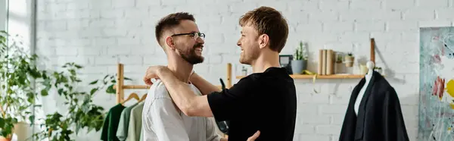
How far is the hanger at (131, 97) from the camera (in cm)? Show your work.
Edge pixels: (119, 102), (139, 97)
Real span ≈ 15.1 cm
Apparent span = √((139 - 119)² + (102 - 97)²) = 21 px
Focal length ≈ 560 px
Distance from the camera = focal length × real span / apparent span = 560 × 15.1 / 21 = 402.7 cm
